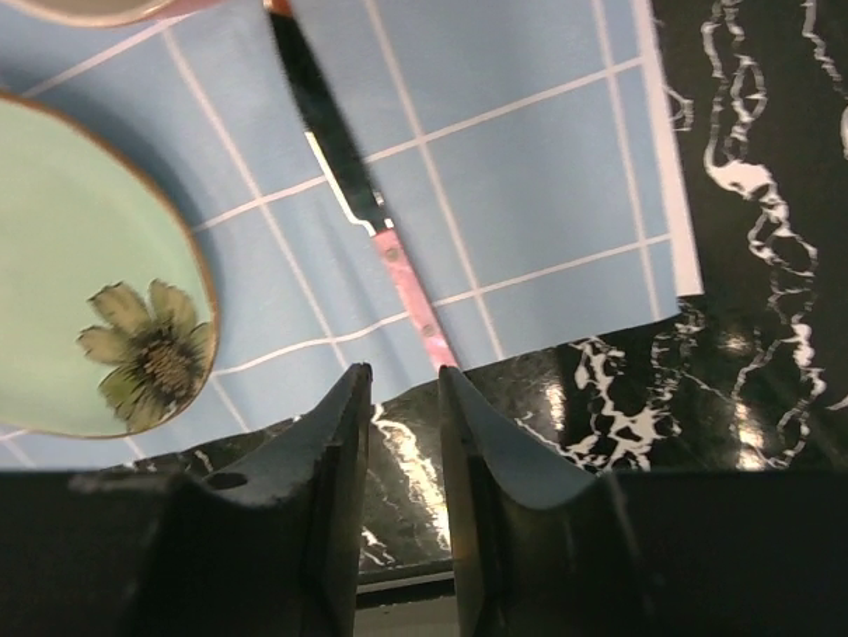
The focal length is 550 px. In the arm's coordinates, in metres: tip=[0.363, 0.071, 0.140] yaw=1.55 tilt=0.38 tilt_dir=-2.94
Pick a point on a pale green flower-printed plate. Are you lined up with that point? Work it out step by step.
Pale green flower-printed plate: at (87, 306)
Going straight down, the gripper lands at: (428, 217)
Error right in the image ≈ -0.181 m
Error up in the image ≈ -0.050 m
Image right, in the arm's axes = (cos(yaw), sin(yaw)) = (cos(1.55), sin(1.55)) = (0.021, 1.000)
Image up, in the arm's axes = (-sin(yaw), cos(yaw)) = (-1.000, 0.021)
Move = error right × image right + error up × image up = -0.181 × (0.021, 1.000) + (-0.050) × (-1.000, 0.021) = (0.046, -0.182) m
New position = tip + move = (0.363, 0.071) + (0.046, -0.182) = (0.409, -0.111) m
Distance to move = √(0.046² + (-0.182)²) = 0.188 m
Lined up (within 0.02 m)? 0.188 ≥ 0.02, so no
